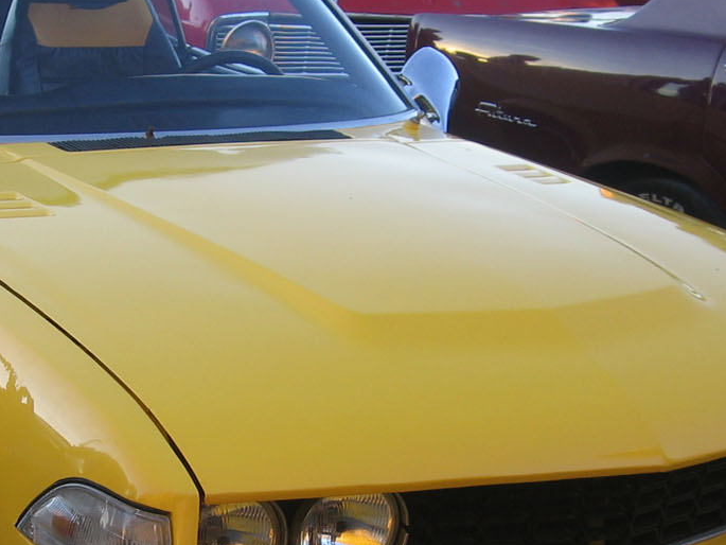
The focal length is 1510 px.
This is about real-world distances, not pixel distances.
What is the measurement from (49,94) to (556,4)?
454cm

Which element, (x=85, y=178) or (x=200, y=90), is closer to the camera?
(x=85, y=178)

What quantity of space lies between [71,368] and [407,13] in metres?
5.21

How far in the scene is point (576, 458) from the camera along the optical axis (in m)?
2.15

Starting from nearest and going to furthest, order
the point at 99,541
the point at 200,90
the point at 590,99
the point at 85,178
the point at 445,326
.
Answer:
the point at 99,541 < the point at 445,326 < the point at 85,178 < the point at 200,90 < the point at 590,99

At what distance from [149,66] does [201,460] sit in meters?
1.73

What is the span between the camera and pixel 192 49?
3744 millimetres

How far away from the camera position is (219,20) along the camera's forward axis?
3.88 meters

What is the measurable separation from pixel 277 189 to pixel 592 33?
7.14 ft

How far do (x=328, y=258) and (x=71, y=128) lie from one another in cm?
95

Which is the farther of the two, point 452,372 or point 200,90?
point 200,90

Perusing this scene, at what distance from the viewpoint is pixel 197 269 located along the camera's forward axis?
250 cm

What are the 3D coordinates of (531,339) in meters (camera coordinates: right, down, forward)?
(0.26, 0.11, 2.36)

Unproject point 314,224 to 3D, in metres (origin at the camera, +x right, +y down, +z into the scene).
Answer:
(-0.09, -0.09, 2.76)

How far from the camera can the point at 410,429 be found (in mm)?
2112

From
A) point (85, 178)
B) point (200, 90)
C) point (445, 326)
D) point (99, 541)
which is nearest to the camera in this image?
point (99, 541)

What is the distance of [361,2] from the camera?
711cm

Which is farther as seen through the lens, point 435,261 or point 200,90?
point 200,90

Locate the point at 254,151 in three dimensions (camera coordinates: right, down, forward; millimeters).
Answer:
(-234, -261, 3269)

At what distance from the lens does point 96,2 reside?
139 inches

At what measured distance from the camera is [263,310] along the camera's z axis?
2.36 metres

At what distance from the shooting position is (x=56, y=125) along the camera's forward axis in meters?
3.27

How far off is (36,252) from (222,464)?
0.70 meters
